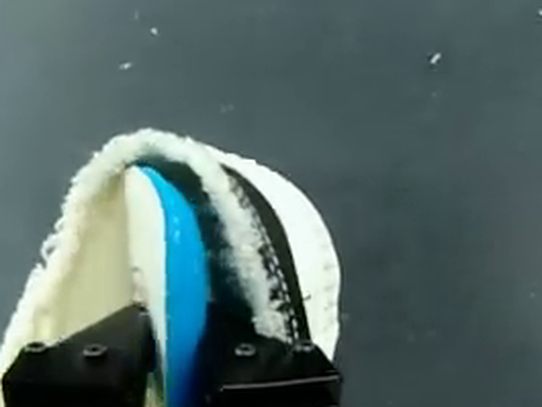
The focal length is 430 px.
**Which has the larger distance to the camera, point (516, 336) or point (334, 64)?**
point (334, 64)

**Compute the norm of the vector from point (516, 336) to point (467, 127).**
64 millimetres

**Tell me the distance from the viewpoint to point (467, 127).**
121 millimetres

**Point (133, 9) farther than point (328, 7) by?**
24 millimetres

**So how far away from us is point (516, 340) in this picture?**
111 millimetres

